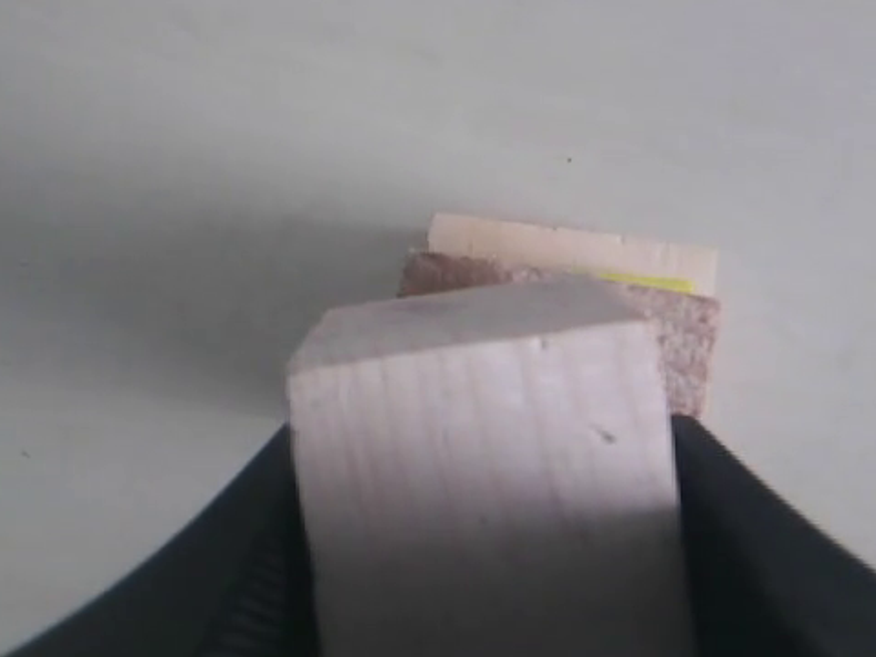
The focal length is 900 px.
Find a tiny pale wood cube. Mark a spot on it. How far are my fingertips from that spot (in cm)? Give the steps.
Where the fingertips would meet: at (491, 489), depth ~ 12.0 cm
Tiny pale wood cube: at (486, 457), depth ~ 9.4 cm
Forward = object depth - fingertip depth = 9.4 - 12.0 = -2.6 cm
Right of the fingertips ~ -0.1 cm
Down from the fingertips ~ -1.1 cm
Distance = sqrt(forward**2 + right**2 + down**2) = sqrt((-2.6)**2 + (-0.1)**2 + (-1.1)**2) = 2.8 cm
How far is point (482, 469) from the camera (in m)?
0.096
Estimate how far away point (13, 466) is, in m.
0.348
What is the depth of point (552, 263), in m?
0.251
